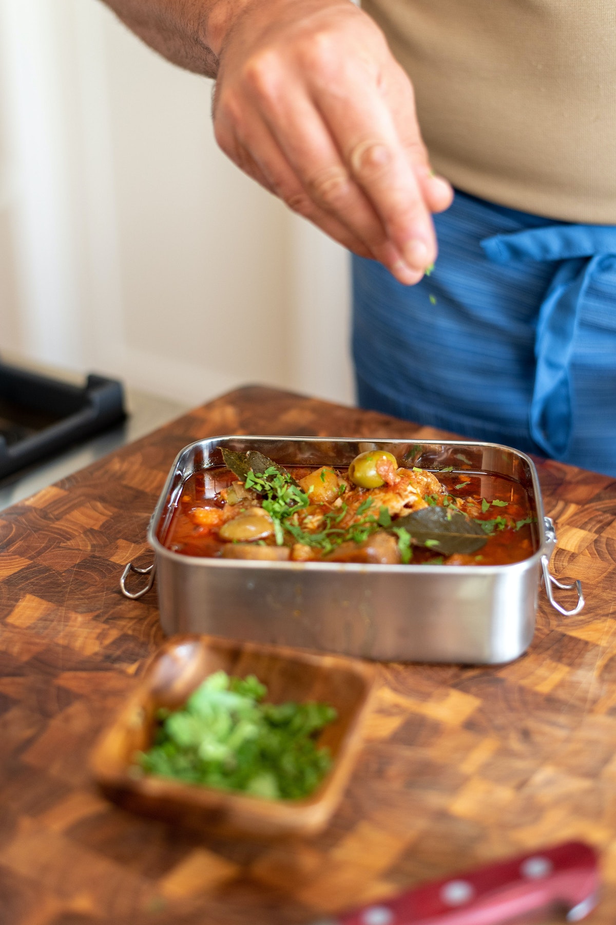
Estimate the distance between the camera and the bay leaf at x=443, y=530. ~72.5 cm
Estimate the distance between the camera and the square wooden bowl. ~64.3 cm
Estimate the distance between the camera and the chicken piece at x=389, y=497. ~75.4 cm
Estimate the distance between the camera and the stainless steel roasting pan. ~67.9 cm
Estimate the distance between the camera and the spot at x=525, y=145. ~87.2 cm
